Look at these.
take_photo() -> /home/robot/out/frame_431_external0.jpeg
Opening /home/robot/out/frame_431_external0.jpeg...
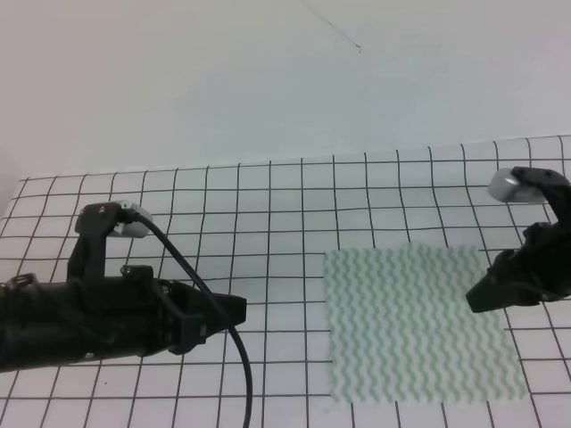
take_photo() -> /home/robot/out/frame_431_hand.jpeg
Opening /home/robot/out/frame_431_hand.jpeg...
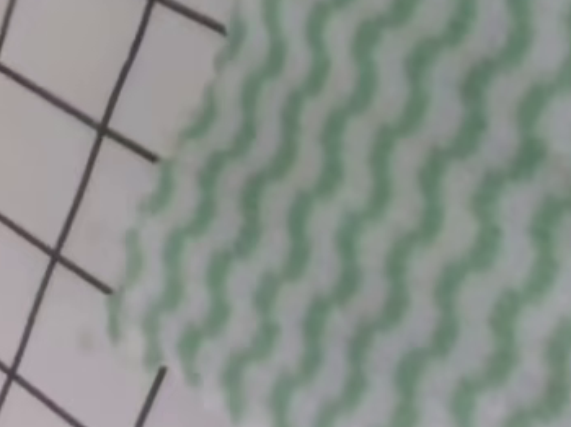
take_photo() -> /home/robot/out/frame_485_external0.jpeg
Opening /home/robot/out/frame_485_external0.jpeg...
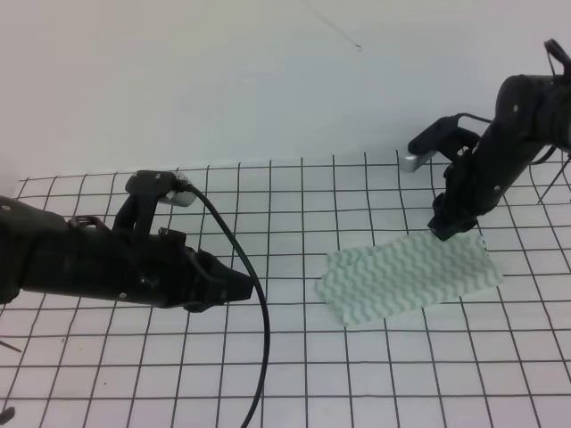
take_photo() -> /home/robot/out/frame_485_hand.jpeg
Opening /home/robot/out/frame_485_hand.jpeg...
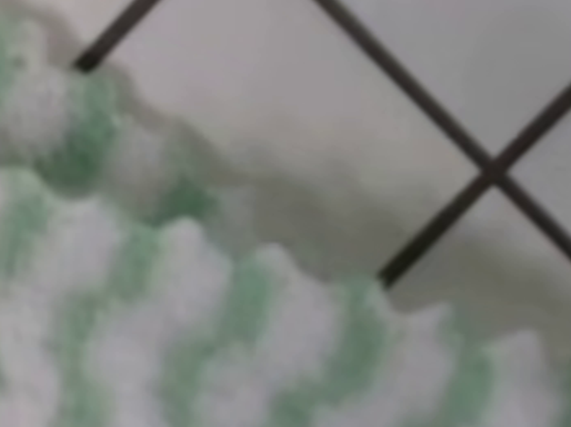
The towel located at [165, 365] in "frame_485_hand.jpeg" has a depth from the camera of 13.4 cm.
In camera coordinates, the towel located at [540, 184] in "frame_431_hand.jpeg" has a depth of 21.7 cm.
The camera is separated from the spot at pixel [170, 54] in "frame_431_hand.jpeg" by 27.6 cm.
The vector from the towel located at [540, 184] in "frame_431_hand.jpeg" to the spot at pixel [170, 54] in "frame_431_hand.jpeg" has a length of 11.2 cm.
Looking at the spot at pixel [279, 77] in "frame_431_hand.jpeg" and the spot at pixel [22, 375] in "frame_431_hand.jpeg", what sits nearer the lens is the spot at pixel [279, 77] in "frame_431_hand.jpeg".
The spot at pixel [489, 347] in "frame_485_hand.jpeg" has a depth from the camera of 13.2 cm.
